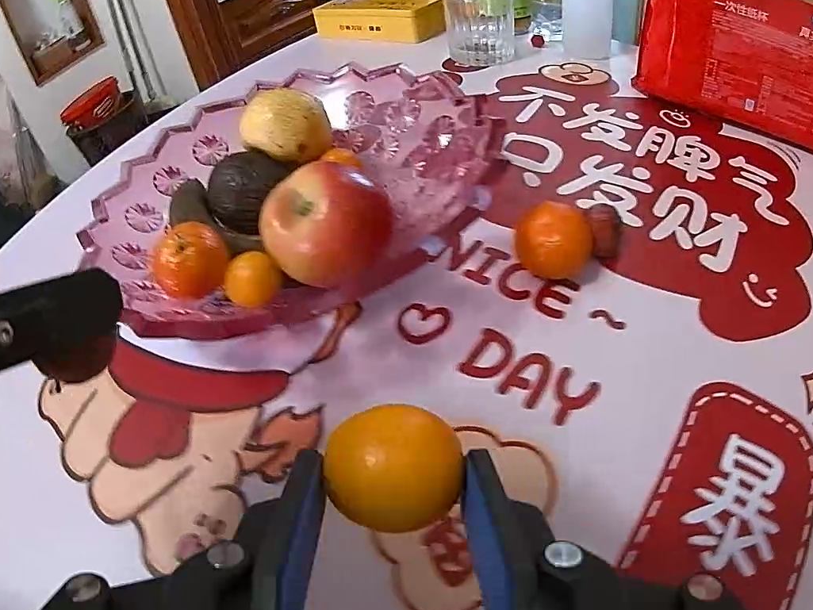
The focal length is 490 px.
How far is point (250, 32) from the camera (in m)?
1.25
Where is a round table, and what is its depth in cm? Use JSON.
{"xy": [629, 425], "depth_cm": 21.7}
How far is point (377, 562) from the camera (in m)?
0.20
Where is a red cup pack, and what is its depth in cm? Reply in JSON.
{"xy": [768, 68], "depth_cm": 30.0}
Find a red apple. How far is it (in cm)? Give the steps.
Location: (325, 224)
Edge pixels: (276, 263), (375, 185)
Size in pixels = sqrt((375 - 276)**2 + (263 - 185)**2) = 126 px
Physical size ~ 6.5 cm
Depth = focal length * physical size / size in pixels = 490 * 6.5 / 126 = 25.3 cm
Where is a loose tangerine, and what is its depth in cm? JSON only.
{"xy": [554, 240], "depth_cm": 25.6}
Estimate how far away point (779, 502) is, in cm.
17.5
